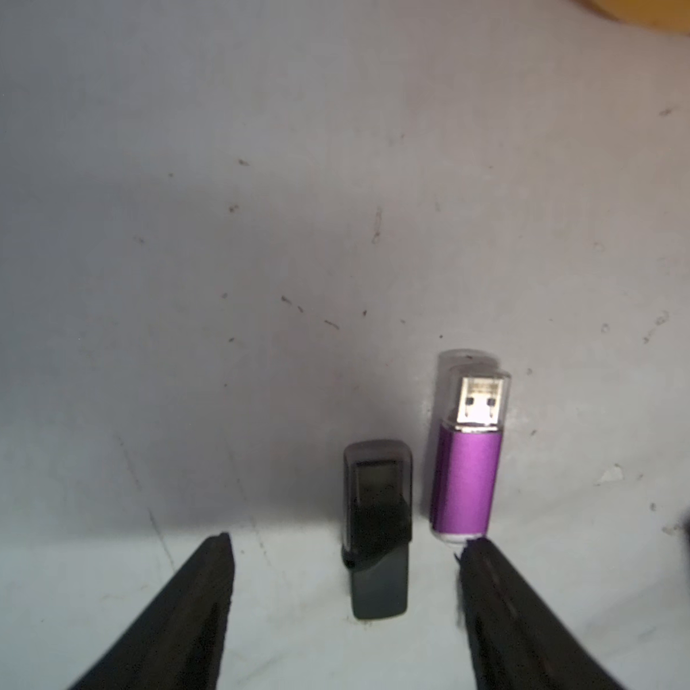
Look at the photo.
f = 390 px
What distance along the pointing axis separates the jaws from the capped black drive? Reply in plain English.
1.3cm or so.
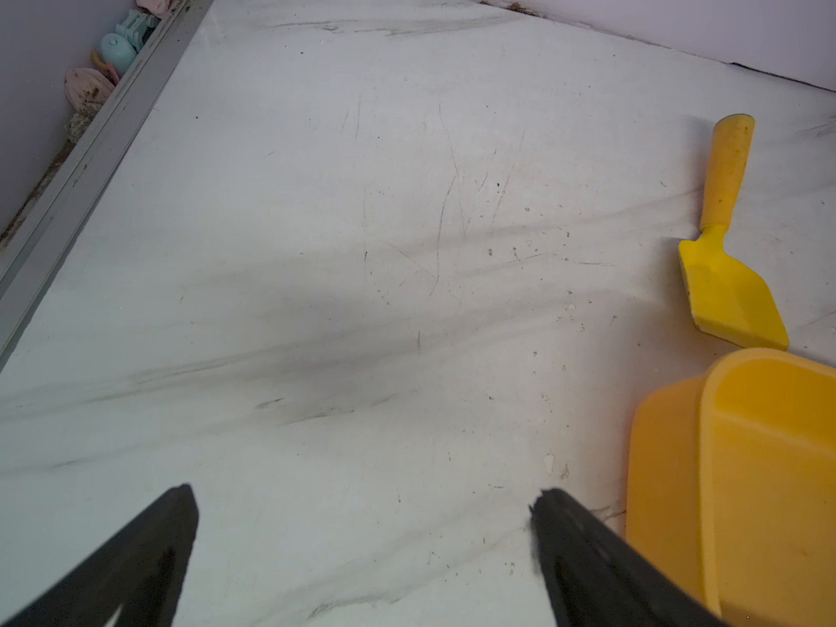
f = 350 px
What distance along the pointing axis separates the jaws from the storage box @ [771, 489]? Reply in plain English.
8.8cm or so.
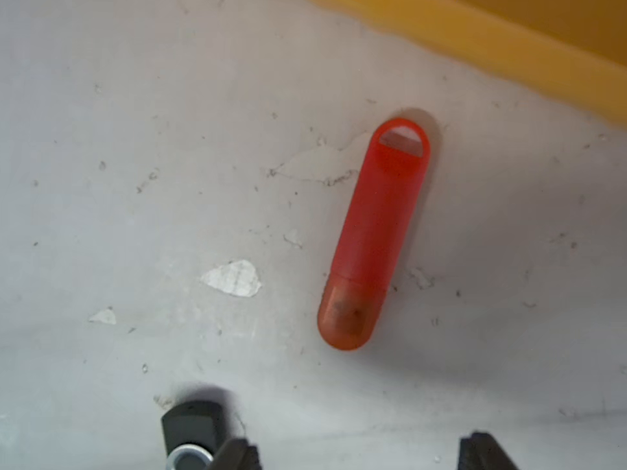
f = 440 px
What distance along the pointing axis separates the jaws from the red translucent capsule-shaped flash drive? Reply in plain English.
4.4cm or so.
